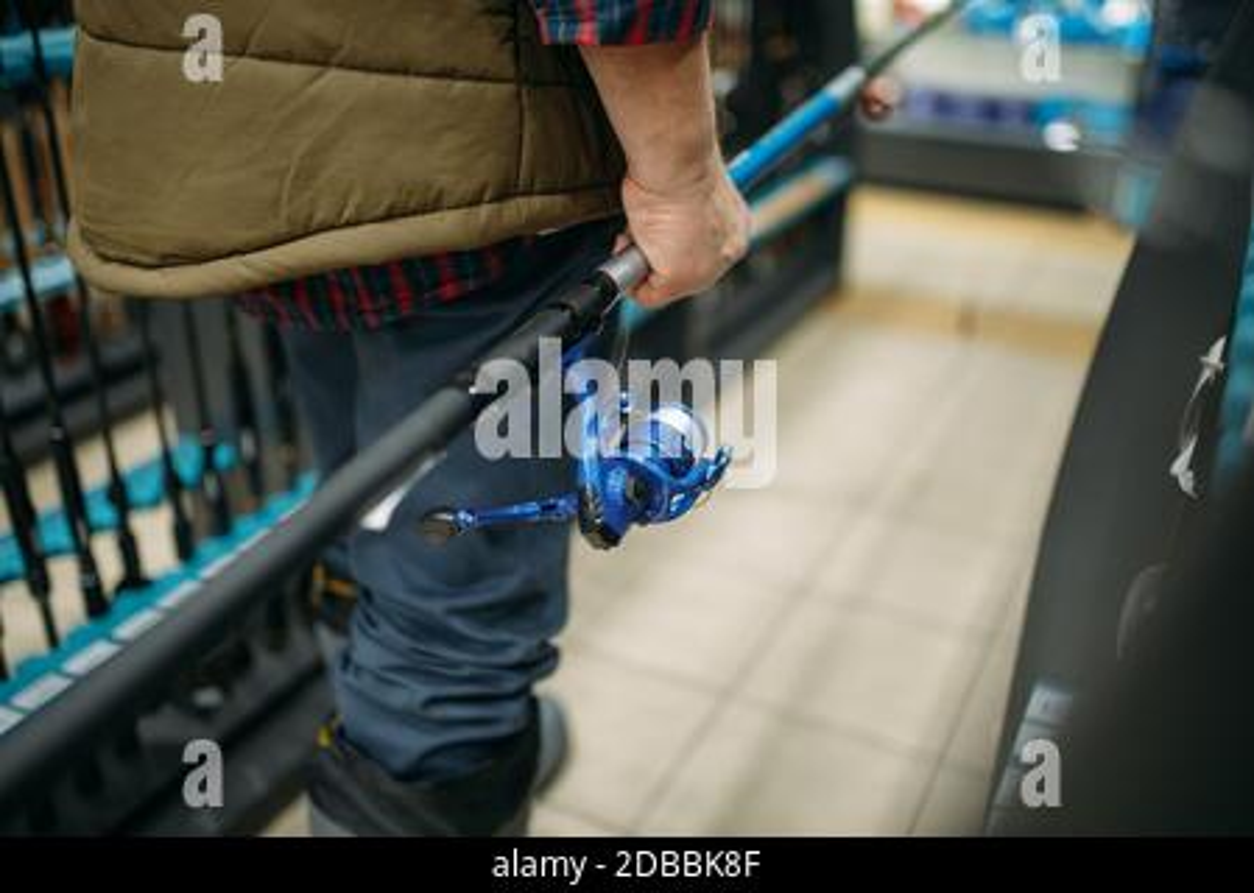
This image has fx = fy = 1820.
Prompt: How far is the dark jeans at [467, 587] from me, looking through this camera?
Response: Approximately 69.2 in.

